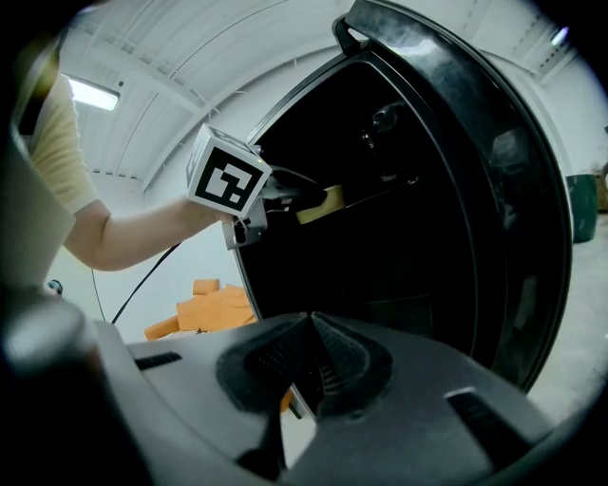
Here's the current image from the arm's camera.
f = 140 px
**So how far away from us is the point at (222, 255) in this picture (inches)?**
46.1 in

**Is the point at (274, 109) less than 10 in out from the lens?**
Yep

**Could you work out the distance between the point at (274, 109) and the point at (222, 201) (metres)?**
0.151 m

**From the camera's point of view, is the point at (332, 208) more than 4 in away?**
Yep

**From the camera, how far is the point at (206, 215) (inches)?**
6.8 in

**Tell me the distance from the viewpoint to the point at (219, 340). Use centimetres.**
5.0 cm

